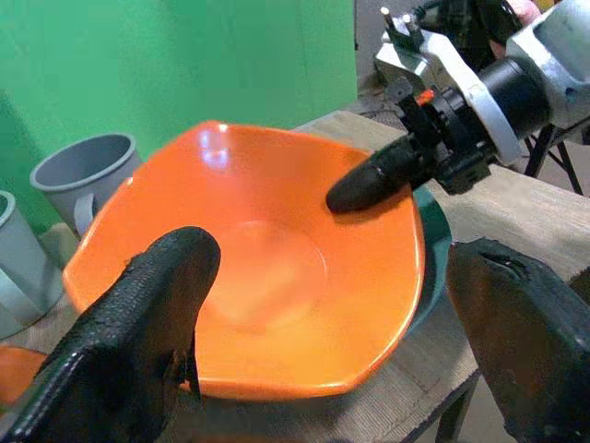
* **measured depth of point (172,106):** 408 mm
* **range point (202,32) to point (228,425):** 366 mm
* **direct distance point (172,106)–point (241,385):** 340 mm
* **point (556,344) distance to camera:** 61 mm
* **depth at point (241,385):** 154 mm
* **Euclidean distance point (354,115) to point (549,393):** 503 mm
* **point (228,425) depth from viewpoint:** 217 mm
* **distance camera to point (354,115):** 531 mm
